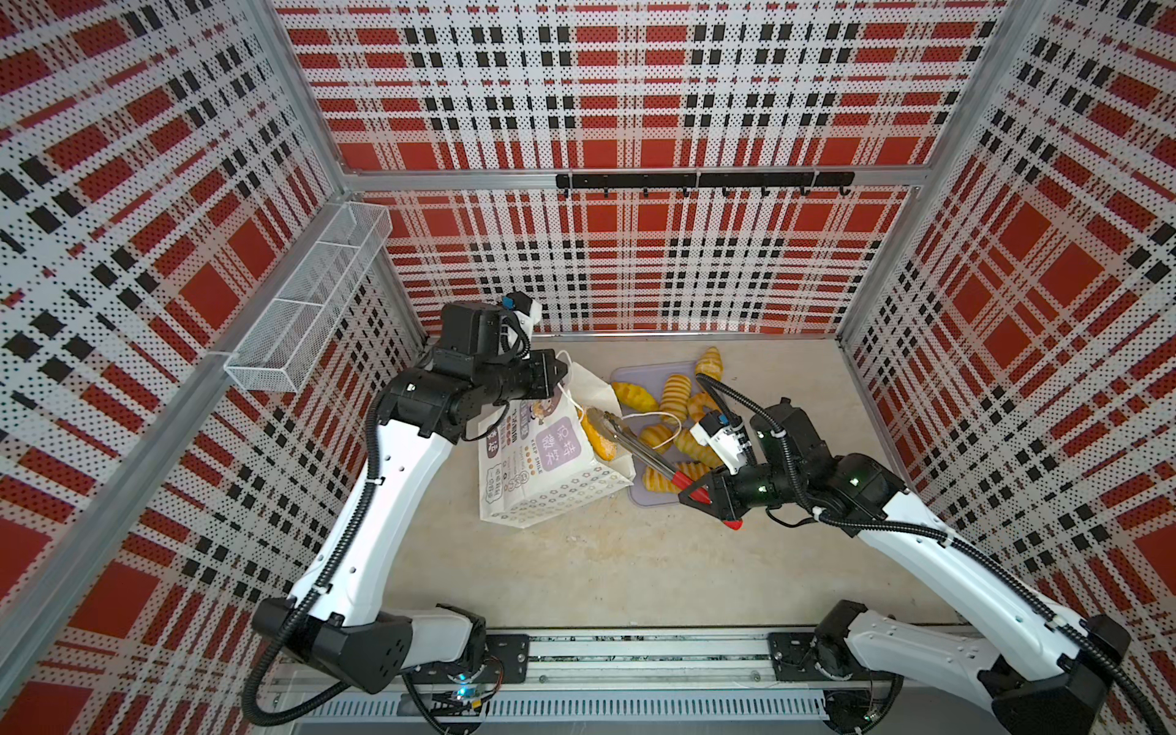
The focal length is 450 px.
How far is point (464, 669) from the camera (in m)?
0.678
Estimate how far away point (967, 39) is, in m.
0.751
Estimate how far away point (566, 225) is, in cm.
102.6
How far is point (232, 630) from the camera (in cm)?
65.9
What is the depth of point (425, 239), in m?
1.039
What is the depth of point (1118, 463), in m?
0.597
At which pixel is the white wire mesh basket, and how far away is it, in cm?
(279, 351), 69.3 cm
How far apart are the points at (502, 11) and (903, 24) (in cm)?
65.2
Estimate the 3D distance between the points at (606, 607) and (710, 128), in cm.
91.4
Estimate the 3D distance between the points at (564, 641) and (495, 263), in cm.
83.3
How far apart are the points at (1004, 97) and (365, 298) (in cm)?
129.7
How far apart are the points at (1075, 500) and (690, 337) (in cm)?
85.4
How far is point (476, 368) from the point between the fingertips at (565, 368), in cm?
18.4
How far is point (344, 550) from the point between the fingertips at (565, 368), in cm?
38.1
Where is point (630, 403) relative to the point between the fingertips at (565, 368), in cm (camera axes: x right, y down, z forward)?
11.4, 7.4, 36.9
